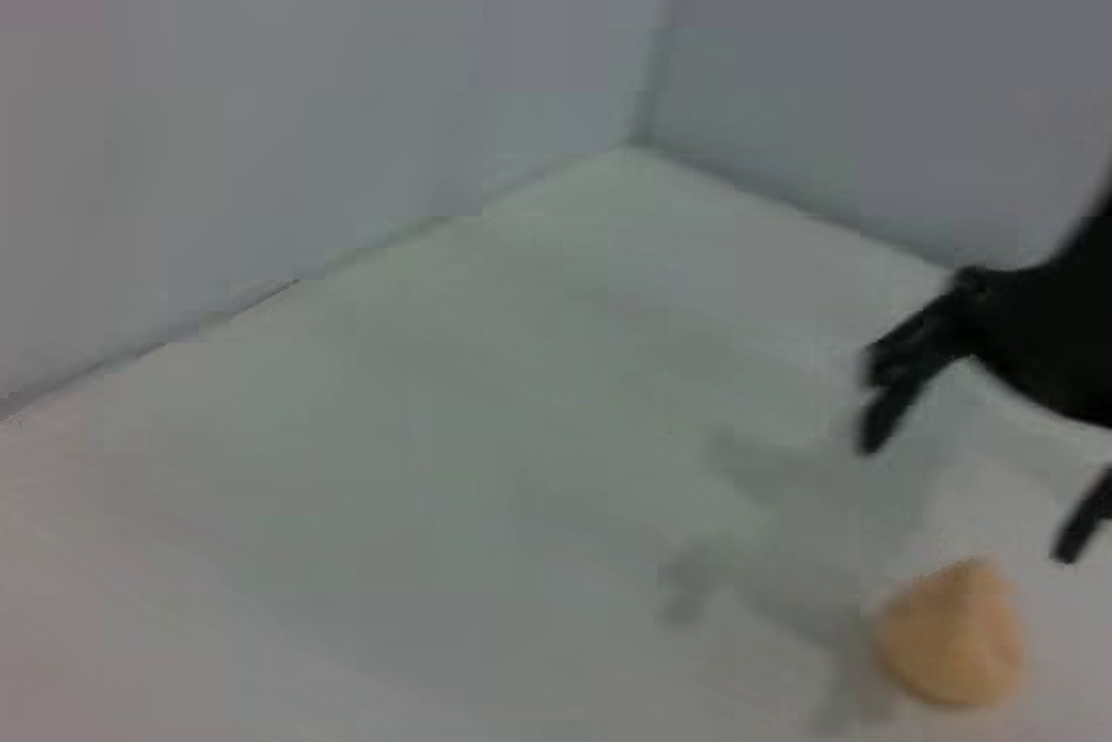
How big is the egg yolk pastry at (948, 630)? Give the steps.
Actual span ≈ 5.2 cm
Opposite edges: (948, 567), (948, 705)
Span in the image = 705 - 567 = 138 px
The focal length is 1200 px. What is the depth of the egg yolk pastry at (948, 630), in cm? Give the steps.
Depth = focal length × actual span / span in the image = 1200 × 5.2 / 138 = 45.2 cm
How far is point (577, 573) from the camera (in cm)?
48.2
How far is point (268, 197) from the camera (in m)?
0.557
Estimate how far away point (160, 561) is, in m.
0.433
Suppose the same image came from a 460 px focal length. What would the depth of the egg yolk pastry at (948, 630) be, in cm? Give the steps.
Depth = focal length × actual span / span in the image = 460 × 5.2 / 138 = 17.3 cm
